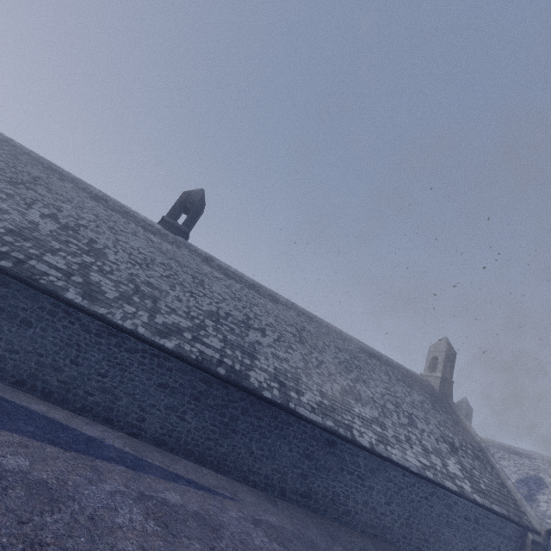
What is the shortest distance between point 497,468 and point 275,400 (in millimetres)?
15336

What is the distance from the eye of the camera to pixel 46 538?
387cm

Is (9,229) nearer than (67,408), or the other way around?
(67,408)

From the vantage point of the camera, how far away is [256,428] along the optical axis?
34.0 ft

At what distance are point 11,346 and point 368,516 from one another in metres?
14.2

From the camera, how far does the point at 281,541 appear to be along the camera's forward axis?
278 inches

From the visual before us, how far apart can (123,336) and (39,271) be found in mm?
3579

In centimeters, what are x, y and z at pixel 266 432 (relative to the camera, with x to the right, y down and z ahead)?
(-34, 596, 1045)

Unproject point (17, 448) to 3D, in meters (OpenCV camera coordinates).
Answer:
(-5.19, 3.48, 5.55)

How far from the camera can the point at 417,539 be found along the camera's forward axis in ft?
37.6

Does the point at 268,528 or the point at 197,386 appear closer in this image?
the point at 268,528

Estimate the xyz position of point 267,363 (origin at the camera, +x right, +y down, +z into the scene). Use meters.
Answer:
(-0.36, 3.92, 12.24)

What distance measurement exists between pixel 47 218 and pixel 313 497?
51.9ft

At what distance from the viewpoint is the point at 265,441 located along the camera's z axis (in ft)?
34.0

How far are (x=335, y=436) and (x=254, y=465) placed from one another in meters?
3.51

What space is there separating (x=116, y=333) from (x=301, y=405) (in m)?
7.59

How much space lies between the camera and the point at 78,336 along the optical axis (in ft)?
30.1

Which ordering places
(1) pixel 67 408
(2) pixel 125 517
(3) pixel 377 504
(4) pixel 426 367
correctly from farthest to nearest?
(4) pixel 426 367 → (3) pixel 377 504 → (1) pixel 67 408 → (2) pixel 125 517

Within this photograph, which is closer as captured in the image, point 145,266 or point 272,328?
point 145,266

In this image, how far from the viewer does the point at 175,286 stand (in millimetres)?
13312

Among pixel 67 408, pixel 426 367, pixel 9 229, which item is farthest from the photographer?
pixel 426 367

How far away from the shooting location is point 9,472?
4.78 meters

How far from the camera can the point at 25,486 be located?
462 centimetres
